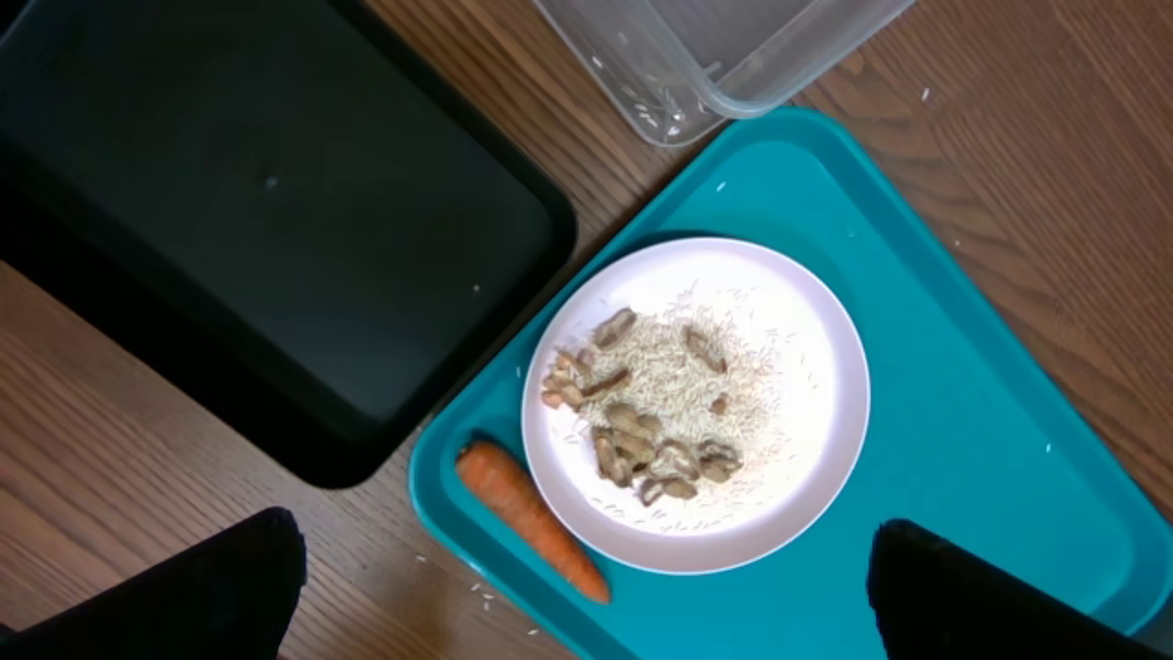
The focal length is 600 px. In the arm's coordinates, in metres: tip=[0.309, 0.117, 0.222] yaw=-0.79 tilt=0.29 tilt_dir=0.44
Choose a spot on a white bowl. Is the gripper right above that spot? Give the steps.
White bowl: at (789, 303)
Going straight down, the gripper lands at: (544, 320)
Gap right in the picture ~ 0.131 m
Gap up in the picture ~ 0.008 m
Picture right, in the arm's axes = (cos(yaw), sin(yaw)) = (cos(-0.79), sin(-0.79)) = (0.704, -0.710)
Picture up, in the arm's axes = (-sin(yaw), cos(yaw)) = (0.710, 0.704)
Move = gap right * picture right + gap up * picture up = 0.131 * (0.704, -0.710) + 0.008 * (0.710, 0.704) = (0.098, -0.087) m
Goal = tip + move = (0.309, 0.117) + (0.098, -0.087) = (0.407, 0.030) m
Length of the move = sqrt(0.098**2 + (-0.087)**2) = 0.131 m
Lined up (within 0.02 m)? 0.131 >= 0.02, so no
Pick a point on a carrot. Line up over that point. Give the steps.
Carrot: at (490, 473)
Going straight down, the gripper lands at: (544, 320)
Gap right in the picture ~ -0.028 m
Gap up in the picture ~ -0.076 m
Picture right, in the arm's axes = (cos(yaw), sin(yaw)) = (cos(-0.79), sin(-0.79)) = (0.704, -0.710)
Picture up, in the arm's axes = (-sin(yaw), cos(yaw)) = (0.710, 0.704)
Move = gap right * picture right + gap up * picture up = -0.028 * (0.704, -0.710) + (-0.076) * (0.710, 0.704) = (-0.074, -0.034) m
Goal = tip + move = (0.309, 0.117) + (-0.074, -0.034) = (0.235, 0.083) m
Length of the move = sqrt((-0.074)**2 + (-0.034)**2) = 0.081 m
Lined up to begin with (within 0.02 m)? 0.081 >= 0.02, so no
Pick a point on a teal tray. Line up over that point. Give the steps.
Teal tray: at (986, 466)
Going straight down, the gripper lands at: (544, 320)
Gap right in the picture ~ 0.266 m
Gap up in the picture ~ -0.092 m
Picture right, in the arm's axes = (cos(yaw), sin(yaw)) = (cos(-0.79), sin(-0.79)) = (0.704, -0.710)
Picture up, in the arm's axes = (-sin(yaw), cos(yaw)) = (0.710, 0.704)
Move = gap right * picture right + gap up * picture up = 0.266 * (0.704, -0.710) + (-0.092) * (0.710, 0.704) = (0.122, -0.254) m
Goal = tip + move = (0.309, 0.117) + (0.122, -0.254) = (0.431, -0.137) m
Length of the move = sqrt(0.122**2 + (-0.254)**2) = 0.282 m
Lined up to begin with (within 0.02 m)? 0.282 >= 0.02, so no
